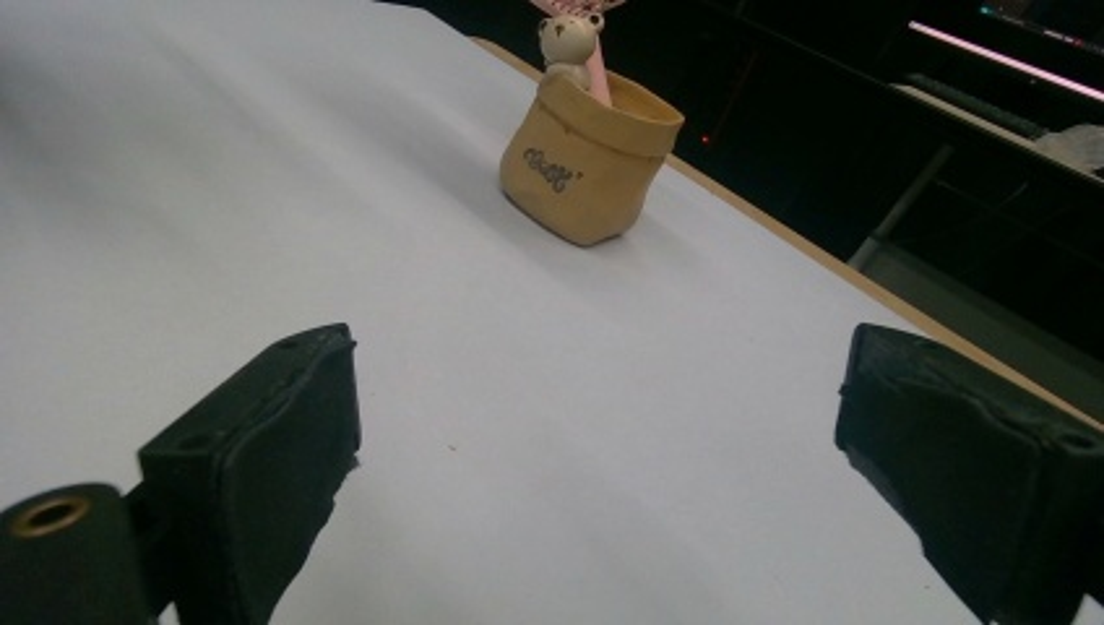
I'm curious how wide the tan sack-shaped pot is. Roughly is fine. 0.08 m
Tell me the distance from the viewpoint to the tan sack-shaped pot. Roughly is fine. 0.29 m
